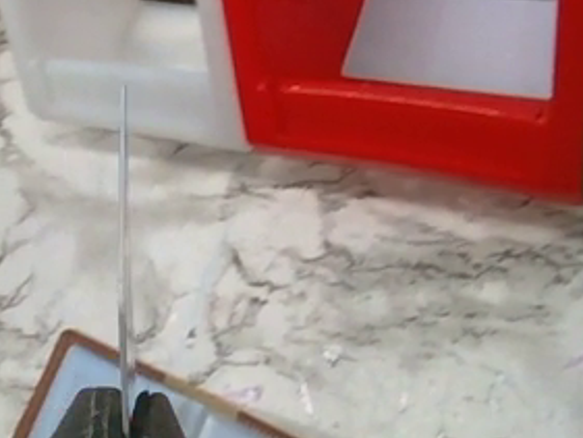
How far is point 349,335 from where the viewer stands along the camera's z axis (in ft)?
1.059

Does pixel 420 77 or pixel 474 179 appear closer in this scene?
pixel 474 179

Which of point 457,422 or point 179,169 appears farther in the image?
point 179,169

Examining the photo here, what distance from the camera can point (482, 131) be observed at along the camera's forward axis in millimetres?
282

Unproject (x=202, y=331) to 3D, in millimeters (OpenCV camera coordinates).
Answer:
(-36, 44, 351)

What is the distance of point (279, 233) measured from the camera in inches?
13.86

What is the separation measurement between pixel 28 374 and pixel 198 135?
0.133 m

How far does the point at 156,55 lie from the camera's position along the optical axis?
1.358ft

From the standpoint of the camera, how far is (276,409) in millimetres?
325

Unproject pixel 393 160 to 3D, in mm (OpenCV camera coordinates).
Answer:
(32, -19, 308)

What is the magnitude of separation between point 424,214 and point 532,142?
0.061 m

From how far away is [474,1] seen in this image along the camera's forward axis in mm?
342

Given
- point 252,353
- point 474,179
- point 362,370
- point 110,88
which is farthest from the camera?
point 110,88

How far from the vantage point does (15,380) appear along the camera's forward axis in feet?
1.269

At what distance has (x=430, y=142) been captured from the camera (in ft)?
0.968

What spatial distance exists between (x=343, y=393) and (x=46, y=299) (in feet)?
0.502

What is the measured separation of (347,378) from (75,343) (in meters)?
0.119

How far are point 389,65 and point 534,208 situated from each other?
79mm

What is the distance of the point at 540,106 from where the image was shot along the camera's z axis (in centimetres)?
27.5

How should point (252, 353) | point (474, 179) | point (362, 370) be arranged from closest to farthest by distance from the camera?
point (474, 179) → point (362, 370) → point (252, 353)

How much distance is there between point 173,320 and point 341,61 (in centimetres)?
12.0

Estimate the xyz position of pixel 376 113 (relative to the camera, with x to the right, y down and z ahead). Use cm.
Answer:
(2.6, -3.3, 30.0)
